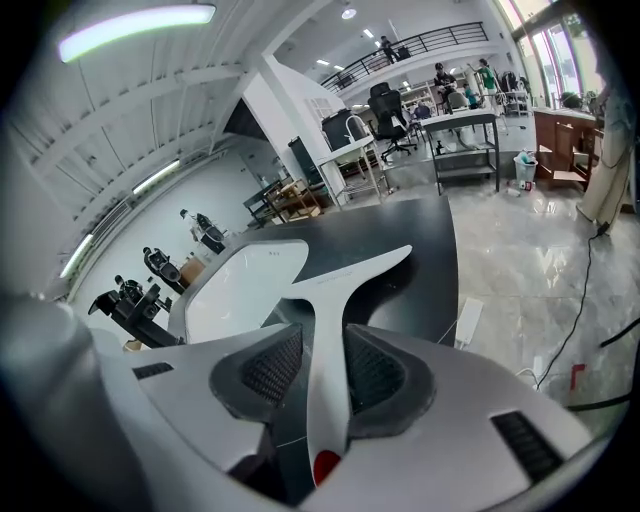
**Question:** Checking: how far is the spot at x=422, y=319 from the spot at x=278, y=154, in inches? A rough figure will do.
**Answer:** 129 inches

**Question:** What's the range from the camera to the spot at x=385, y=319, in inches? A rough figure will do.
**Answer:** 4 inches

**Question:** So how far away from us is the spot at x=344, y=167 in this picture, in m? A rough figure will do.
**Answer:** 2.37 metres

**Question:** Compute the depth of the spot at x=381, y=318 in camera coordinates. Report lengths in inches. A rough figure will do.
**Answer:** 4 inches

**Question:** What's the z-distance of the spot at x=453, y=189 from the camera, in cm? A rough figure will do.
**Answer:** 135 centimetres

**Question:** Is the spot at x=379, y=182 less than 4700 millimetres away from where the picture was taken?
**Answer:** yes

